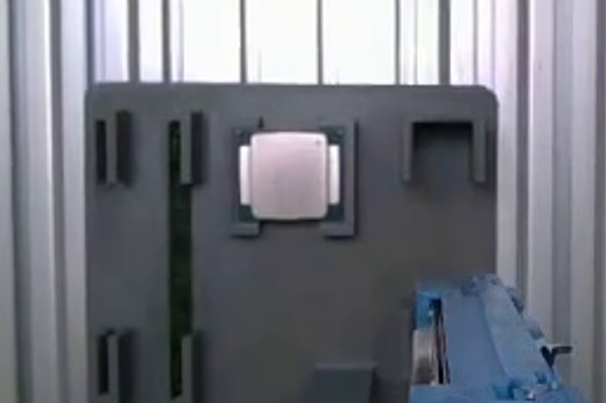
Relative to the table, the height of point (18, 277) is 0 cm.
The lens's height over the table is 47 cm.
